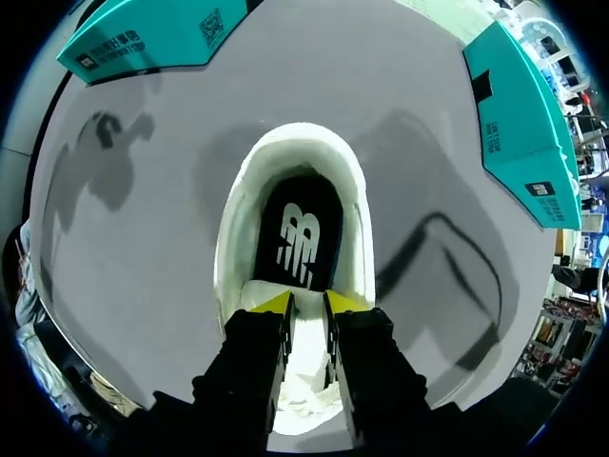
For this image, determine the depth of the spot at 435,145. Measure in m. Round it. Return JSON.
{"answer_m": 0.20}
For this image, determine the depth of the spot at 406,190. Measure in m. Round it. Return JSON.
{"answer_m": 0.19}
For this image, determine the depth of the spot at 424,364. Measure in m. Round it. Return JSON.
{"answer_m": 0.20}
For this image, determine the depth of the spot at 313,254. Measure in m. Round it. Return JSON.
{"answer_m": 0.14}
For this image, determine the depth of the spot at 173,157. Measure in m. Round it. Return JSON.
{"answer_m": 0.17}
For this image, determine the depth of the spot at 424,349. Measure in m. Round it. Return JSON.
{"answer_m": 0.20}
